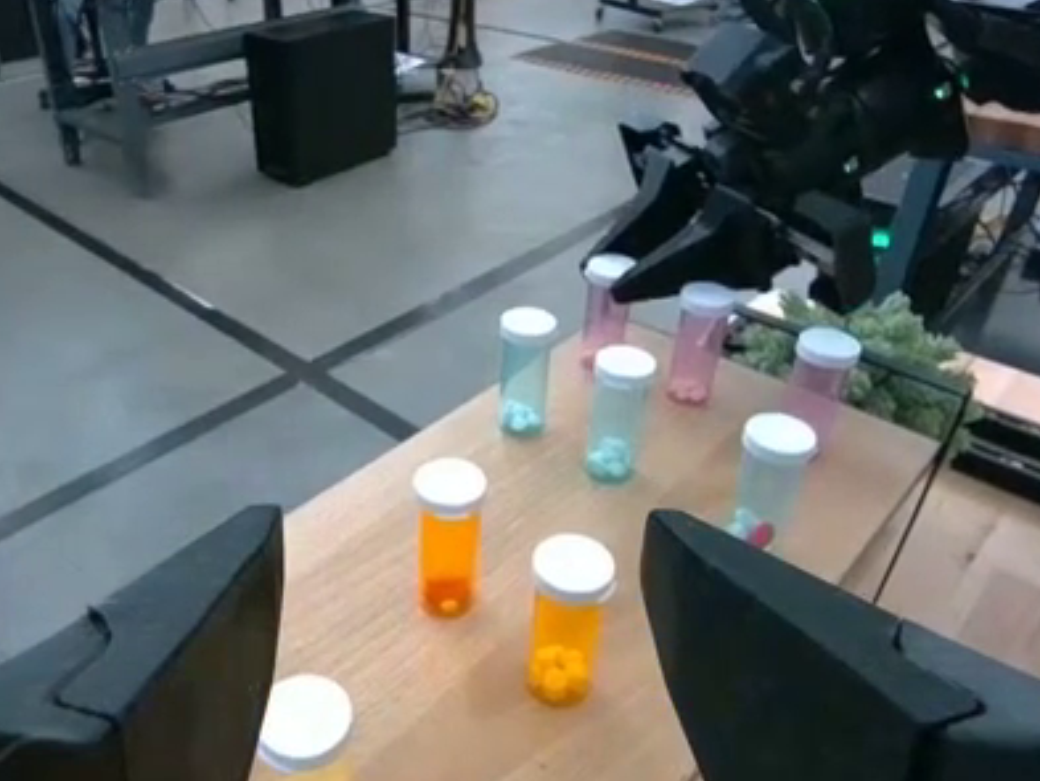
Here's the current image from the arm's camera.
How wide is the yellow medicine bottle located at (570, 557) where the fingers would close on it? 0.8 inches
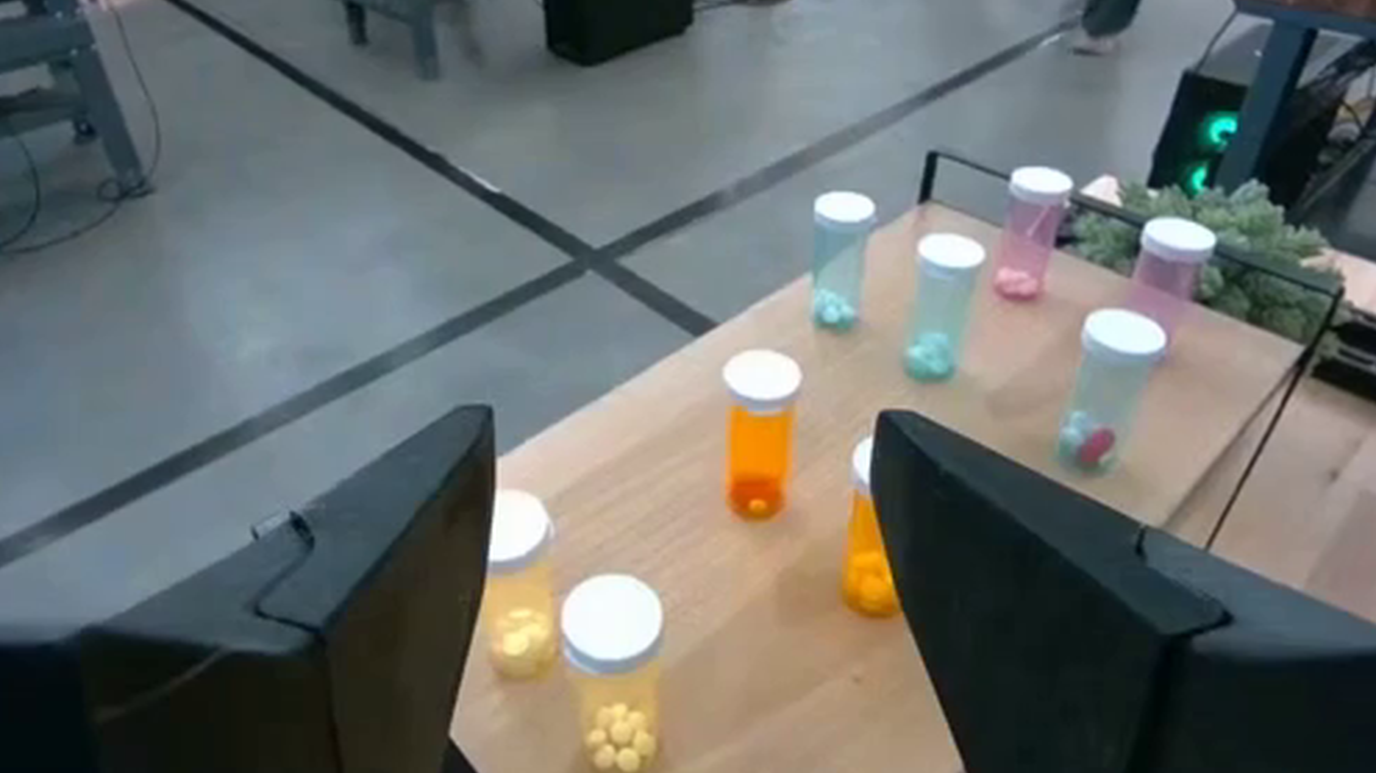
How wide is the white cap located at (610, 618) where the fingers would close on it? 1.0 inches
